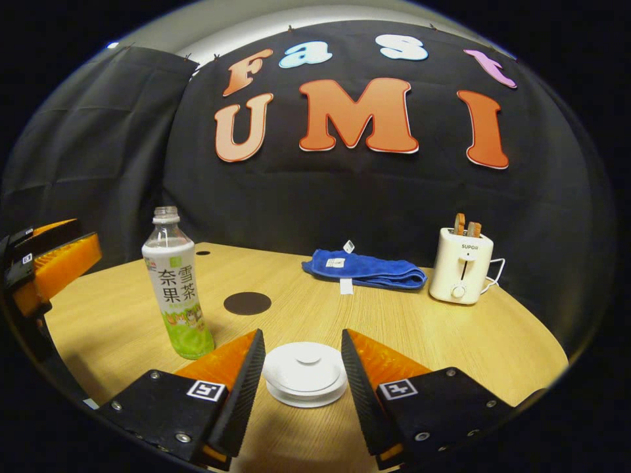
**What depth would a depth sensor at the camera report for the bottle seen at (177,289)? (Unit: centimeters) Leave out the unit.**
17.0

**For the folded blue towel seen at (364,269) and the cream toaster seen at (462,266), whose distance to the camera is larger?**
folded blue towel

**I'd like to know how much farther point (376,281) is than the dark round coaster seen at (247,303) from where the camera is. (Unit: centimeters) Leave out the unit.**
10.8

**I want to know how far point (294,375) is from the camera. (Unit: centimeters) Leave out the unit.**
13.5

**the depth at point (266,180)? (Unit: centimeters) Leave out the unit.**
67.7

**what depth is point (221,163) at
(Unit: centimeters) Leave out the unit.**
73.3

